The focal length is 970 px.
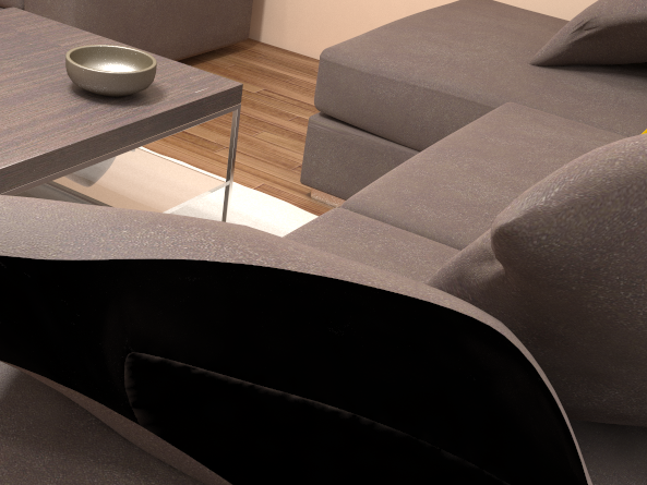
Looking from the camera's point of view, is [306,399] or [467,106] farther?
[467,106]

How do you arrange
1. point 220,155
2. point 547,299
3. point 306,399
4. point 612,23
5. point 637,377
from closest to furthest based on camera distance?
point 547,299, point 637,377, point 306,399, point 612,23, point 220,155

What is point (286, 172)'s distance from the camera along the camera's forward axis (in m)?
3.52

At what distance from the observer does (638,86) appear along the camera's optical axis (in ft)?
9.83

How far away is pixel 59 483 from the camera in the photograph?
0.88 meters

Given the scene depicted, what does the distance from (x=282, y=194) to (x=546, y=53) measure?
99 centimetres

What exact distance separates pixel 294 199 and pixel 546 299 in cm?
233

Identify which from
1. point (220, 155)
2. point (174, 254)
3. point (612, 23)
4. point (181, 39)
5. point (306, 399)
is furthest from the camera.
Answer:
point (181, 39)

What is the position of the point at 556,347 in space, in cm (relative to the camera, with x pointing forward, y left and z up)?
(111, -27, -12)

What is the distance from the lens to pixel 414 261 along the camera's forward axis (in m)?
1.81

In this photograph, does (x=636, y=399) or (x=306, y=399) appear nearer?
(x=636, y=399)

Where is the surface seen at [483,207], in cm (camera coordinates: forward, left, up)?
(206, -34, 7)

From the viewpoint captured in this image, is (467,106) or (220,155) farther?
(220,155)

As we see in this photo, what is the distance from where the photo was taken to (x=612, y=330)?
1031 millimetres

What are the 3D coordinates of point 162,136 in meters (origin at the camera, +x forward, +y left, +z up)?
(2.35, 0.39, 0.26)

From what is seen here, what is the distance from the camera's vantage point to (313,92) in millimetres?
4377

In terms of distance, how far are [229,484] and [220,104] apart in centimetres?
177

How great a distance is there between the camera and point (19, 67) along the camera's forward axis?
2.46 m

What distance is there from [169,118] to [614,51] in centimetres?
146

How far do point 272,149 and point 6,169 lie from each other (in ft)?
6.01

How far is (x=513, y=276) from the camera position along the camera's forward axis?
1.01 meters

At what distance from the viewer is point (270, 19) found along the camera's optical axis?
193 inches

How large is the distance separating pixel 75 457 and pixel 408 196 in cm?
128
